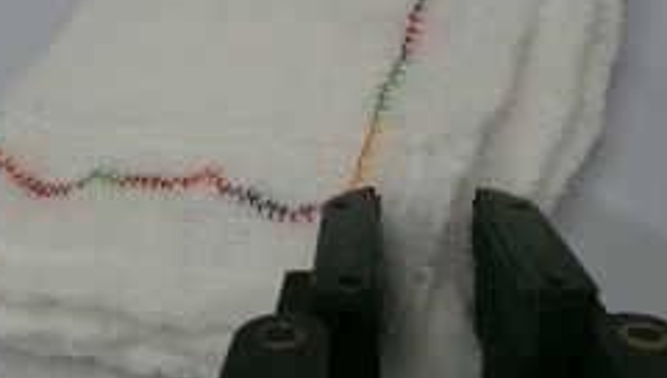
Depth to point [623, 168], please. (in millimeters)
Its depth is about 116 mm.

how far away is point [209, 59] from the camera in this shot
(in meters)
It's roughly 0.134 m from the lens.

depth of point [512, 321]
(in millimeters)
Point [512, 321] sits about 73 mm away.

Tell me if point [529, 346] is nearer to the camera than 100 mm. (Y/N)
Y

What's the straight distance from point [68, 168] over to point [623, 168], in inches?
It's about 4.7 in.

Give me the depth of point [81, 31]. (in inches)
Its depth is about 6.3 in.

